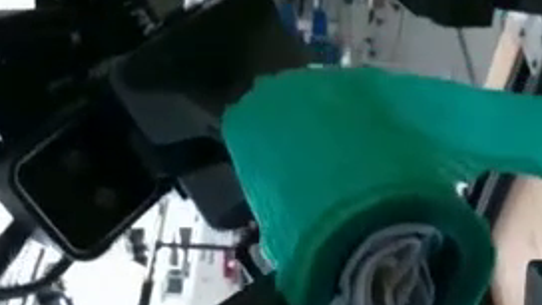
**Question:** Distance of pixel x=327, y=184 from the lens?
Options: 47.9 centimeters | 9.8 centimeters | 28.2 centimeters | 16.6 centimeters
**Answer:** 9.8 centimeters

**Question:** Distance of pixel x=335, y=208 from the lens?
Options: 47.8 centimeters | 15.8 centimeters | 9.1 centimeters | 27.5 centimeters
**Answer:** 9.1 centimeters

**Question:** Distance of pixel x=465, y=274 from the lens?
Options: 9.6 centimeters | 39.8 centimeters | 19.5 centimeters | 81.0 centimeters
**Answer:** 9.6 centimeters

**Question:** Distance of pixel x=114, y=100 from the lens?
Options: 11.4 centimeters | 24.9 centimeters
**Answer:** 24.9 centimeters

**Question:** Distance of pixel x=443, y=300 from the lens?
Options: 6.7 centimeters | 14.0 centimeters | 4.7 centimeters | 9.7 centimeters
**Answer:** 9.7 centimeters

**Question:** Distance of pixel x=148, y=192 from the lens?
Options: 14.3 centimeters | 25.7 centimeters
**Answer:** 25.7 centimeters

